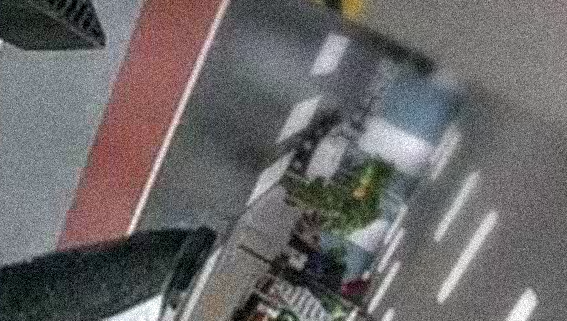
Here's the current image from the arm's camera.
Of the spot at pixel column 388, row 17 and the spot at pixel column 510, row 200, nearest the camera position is the spot at pixel column 388, row 17.
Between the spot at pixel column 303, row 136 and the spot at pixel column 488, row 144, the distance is 293 cm.
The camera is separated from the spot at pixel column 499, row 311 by 464 cm.
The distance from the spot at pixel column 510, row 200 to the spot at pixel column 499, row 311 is 185 cm.
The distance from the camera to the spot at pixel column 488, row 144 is 896 cm.
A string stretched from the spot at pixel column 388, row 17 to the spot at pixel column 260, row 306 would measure 999 cm.
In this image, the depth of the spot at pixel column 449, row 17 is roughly 210 cm.
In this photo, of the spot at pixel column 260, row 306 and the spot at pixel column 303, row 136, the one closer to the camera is the spot at pixel column 303, row 136.
